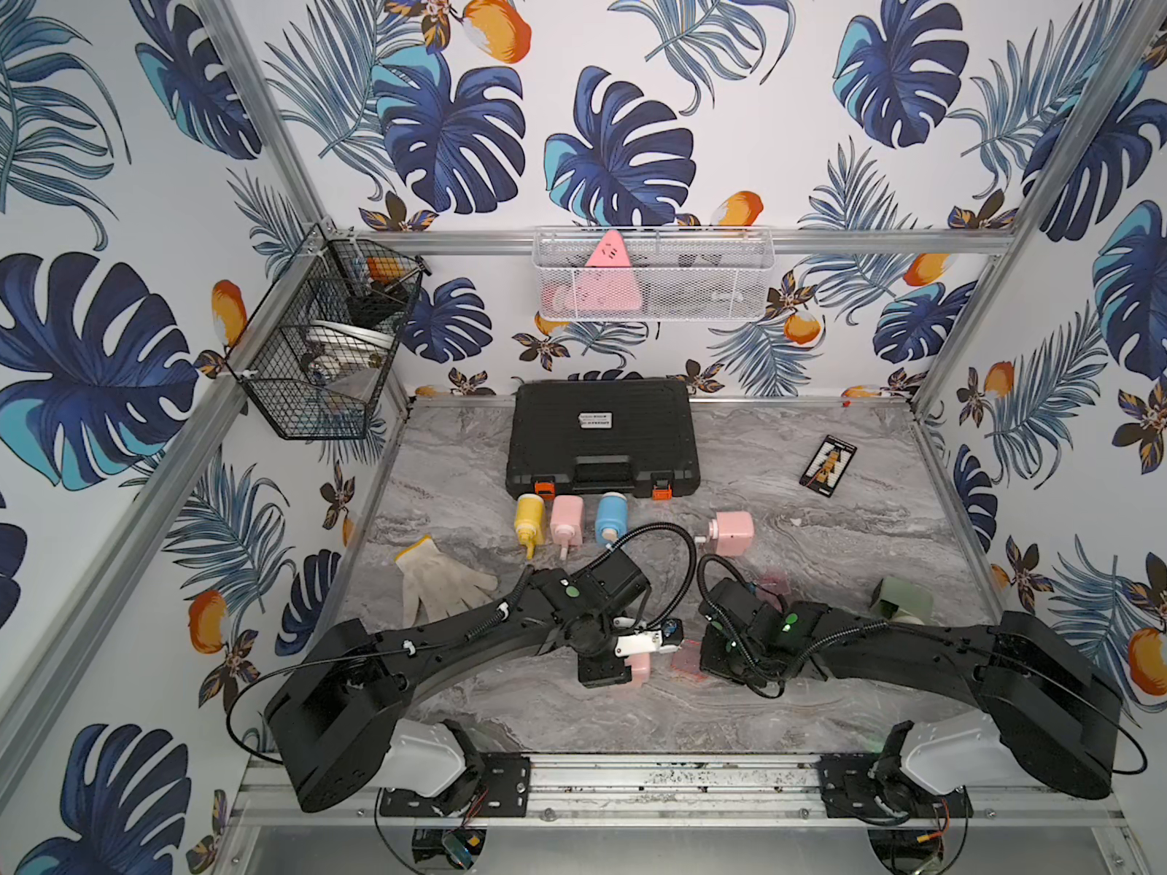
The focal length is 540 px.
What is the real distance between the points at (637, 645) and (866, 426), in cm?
77.1
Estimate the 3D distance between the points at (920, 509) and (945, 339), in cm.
36.7
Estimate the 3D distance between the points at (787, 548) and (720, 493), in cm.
16.8
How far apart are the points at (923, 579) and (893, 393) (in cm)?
49.5
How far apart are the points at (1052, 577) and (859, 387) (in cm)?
55.5
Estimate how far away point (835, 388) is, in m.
1.276
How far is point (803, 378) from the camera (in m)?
1.253
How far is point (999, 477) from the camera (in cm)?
100.9
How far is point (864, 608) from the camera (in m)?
0.931
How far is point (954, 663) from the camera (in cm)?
48.1
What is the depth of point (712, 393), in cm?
127.9
